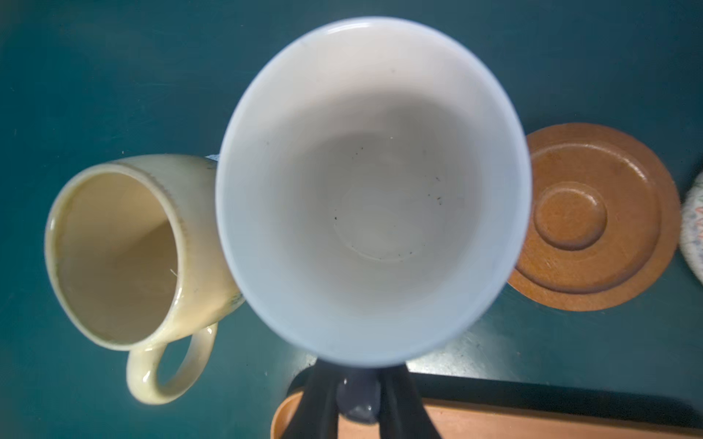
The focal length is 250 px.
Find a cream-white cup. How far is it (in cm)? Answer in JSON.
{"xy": [142, 282], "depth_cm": 14.8}
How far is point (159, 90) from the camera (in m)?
0.229
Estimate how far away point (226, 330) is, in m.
0.215
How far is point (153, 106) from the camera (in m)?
0.230
